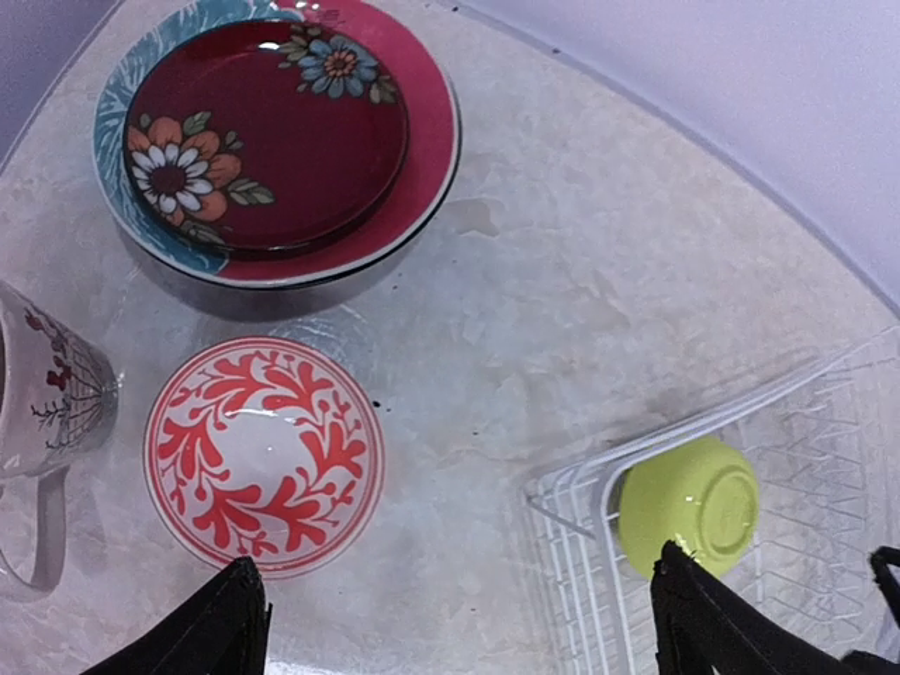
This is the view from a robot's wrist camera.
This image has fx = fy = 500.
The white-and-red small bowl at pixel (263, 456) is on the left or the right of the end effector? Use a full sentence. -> To bring the tool in line with the white-and-red small bowl at pixel (263, 456), nudge it left.
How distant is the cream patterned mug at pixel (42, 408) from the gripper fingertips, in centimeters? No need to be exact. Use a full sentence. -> From the fingertips, the distance to the cream patterned mug at pixel (42, 408) comes to 16 centimeters.
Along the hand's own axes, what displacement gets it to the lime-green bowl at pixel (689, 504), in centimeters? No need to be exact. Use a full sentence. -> The gripper should go 14 centimeters right, 12 centimeters down and 13 centimeters forward.
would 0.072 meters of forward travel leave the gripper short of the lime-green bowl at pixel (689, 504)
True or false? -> true
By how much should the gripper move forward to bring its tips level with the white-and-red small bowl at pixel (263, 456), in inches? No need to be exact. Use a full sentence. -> The forward distance from the fingertips along the gripper's pointing direction to the white-and-red small bowl at pixel (263, 456) is 5 inches.
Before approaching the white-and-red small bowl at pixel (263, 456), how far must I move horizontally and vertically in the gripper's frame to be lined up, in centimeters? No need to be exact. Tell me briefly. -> It's 10 centimeters left and 8 centimeters down.
